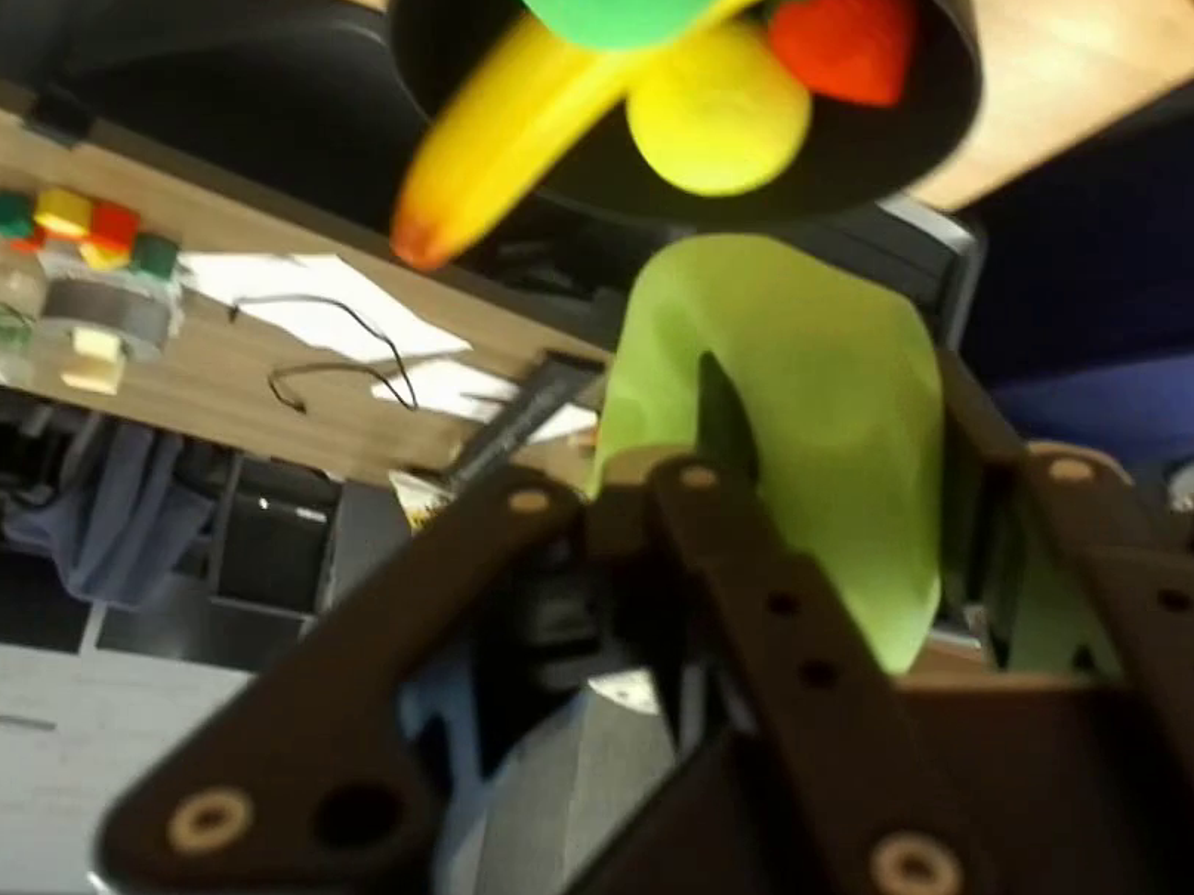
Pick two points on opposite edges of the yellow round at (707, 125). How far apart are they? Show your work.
Real span ≈ 5.2 cm
Edges: (652, 168), (783, 66)
Span in the image = √((783 − 652)² + (168 − 66)²) = 166 px
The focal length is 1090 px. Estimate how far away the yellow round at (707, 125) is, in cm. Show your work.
Distance = focal length × real span / span in the image = 1090 × 5.2 / 166 = 34.1 cm
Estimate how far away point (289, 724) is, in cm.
8.8
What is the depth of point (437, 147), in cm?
32.5
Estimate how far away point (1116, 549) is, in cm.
10.4
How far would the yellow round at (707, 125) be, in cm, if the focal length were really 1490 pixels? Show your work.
Distance = focal length × real span / span in the image = 1490 × 5.2 / 166 = 46.7 cm
